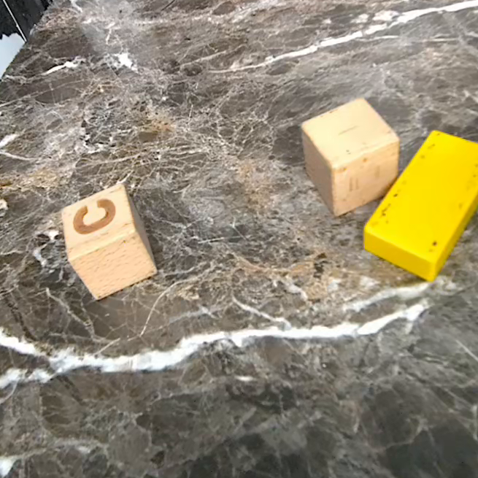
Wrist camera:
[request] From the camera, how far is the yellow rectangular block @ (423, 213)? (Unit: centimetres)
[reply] 18.4 cm from the camera.
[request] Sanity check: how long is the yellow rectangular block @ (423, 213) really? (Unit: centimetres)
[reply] Estimated 5.8 cm.
